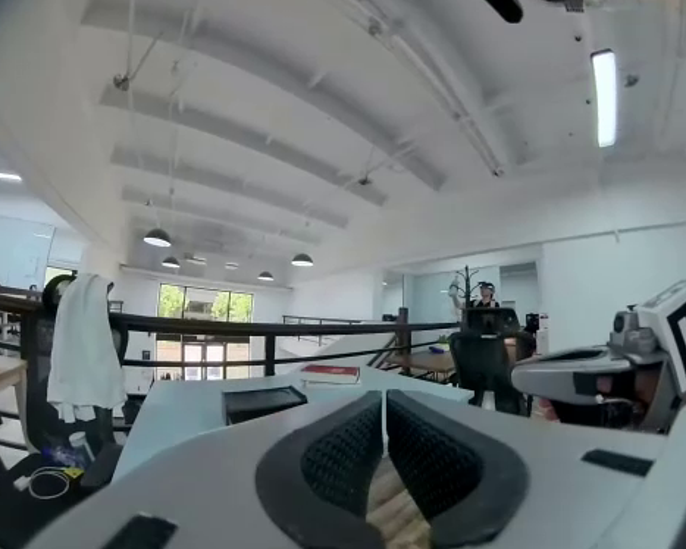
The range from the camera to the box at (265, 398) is 0.63 metres.
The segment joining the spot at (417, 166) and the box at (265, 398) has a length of 3.93 metres.
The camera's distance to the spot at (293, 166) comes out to 3.75 metres.
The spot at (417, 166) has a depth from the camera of 3.48 metres.
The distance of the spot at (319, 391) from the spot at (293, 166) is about 3.80 metres.
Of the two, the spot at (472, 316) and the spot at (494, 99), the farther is the spot at (494, 99).
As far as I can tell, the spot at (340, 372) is 1.03 metres from the camera.
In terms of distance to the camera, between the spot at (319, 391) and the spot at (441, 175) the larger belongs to the spot at (441, 175).
